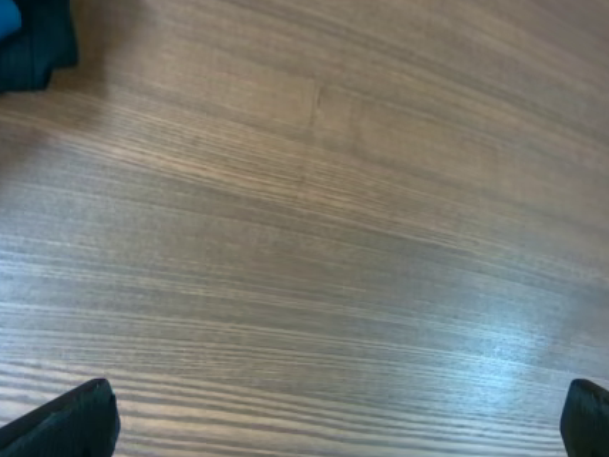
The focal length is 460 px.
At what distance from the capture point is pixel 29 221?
266mm

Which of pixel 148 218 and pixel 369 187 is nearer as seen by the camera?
pixel 148 218

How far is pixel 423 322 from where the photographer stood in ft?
1.078

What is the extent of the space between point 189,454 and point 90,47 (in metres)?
0.253

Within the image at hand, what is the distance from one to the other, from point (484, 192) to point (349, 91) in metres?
0.140

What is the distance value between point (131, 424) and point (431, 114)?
0.309 m

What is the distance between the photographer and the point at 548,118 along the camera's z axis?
0.424 m

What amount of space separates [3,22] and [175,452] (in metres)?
0.232

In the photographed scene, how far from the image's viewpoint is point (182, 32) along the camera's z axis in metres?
0.325

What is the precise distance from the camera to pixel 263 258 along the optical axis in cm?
30.3

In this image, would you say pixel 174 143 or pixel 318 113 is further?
pixel 318 113

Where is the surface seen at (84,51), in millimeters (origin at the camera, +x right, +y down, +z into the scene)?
(-136, -110, 300)

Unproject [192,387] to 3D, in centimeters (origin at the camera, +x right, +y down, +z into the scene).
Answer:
(-6.4, 9.2, 27.0)

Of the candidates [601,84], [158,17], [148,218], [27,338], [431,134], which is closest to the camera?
[27,338]

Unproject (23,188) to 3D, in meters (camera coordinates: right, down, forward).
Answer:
(-0.155, -0.022, 0.269)

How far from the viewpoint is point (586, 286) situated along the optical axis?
1.277 feet

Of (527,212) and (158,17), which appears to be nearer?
(158,17)

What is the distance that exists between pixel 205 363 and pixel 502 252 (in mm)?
247

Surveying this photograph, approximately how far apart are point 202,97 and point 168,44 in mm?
42

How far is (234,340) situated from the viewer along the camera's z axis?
0.284 m

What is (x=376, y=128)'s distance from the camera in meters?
0.356

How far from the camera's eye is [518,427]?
1.089ft

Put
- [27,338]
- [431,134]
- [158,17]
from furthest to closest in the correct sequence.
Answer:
[431,134], [158,17], [27,338]
